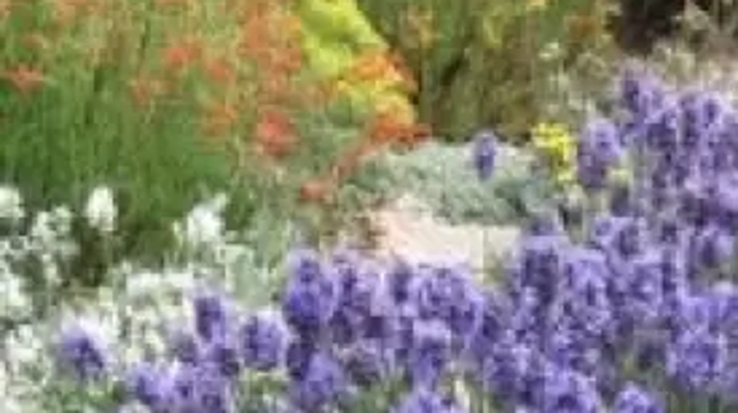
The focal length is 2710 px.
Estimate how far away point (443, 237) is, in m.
7.12
